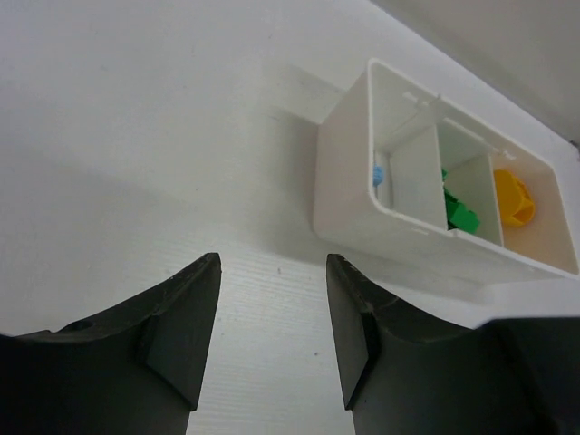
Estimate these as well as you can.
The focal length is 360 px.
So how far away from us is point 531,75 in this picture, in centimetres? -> Roughly 62.9 cm.
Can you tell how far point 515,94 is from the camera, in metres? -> That's 0.657 m.
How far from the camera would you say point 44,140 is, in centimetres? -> Maybe 23.4 cm.
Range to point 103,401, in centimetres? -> The depth is 6.0 cm.
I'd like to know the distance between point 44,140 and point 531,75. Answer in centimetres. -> Best guess: 74.4 cm.
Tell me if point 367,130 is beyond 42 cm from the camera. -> no
